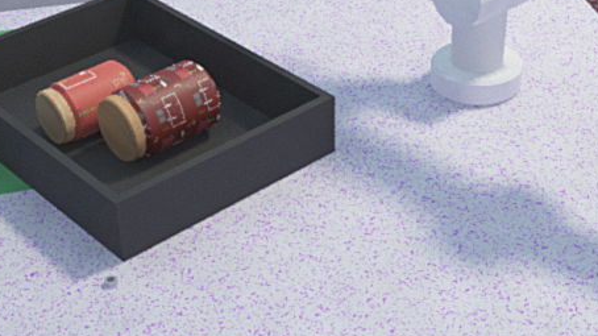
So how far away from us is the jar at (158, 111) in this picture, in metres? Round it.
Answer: 1.3
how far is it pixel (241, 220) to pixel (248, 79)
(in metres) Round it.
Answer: 0.2
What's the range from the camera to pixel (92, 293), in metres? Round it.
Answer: 1.2
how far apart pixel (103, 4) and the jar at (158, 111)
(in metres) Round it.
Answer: 0.3
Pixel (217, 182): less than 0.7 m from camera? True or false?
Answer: False
